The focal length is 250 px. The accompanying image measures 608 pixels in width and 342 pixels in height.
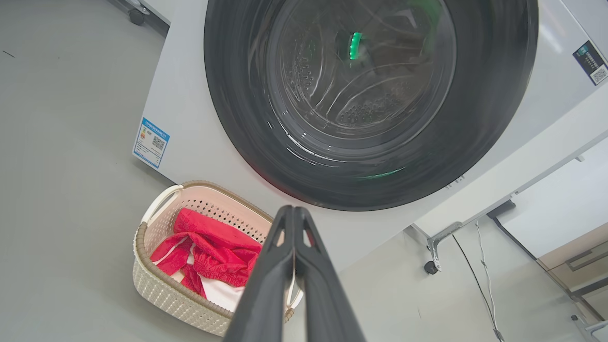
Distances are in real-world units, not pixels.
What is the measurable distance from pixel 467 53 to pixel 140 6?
118.8cm

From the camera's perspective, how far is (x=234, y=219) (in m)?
0.518

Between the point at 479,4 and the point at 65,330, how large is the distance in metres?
0.684

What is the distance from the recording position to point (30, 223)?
37.5 centimetres

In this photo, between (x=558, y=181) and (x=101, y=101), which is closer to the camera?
(x=101, y=101)

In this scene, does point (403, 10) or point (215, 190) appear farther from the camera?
point (215, 190)

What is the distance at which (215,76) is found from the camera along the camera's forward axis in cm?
41.7

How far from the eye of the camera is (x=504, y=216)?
2.767m

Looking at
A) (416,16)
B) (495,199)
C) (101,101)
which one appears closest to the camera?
(416,16)

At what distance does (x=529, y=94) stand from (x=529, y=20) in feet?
0.389

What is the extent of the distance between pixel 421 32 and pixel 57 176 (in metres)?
0.672

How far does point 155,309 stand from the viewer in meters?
0.397

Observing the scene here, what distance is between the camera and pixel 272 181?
18.81 inches

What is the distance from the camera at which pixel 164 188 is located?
22.98 inches

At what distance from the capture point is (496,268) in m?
1.799

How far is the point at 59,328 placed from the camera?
309 millimetres

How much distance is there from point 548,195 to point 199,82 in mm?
3466

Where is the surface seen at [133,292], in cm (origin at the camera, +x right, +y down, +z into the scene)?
(-28.5, 20.4, 39.5)

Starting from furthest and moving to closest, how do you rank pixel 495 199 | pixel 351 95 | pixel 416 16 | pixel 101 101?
pixel 495 199
pixel 101 101
pixel 351 95
pixel 416 16

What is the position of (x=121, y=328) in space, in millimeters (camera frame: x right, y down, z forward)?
(-278, 240, 352)

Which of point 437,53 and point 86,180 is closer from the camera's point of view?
point 437,53

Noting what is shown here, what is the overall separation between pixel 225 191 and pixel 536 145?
1088 mm

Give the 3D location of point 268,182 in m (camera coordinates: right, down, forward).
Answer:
(-0.069, 0.023, 0.488)
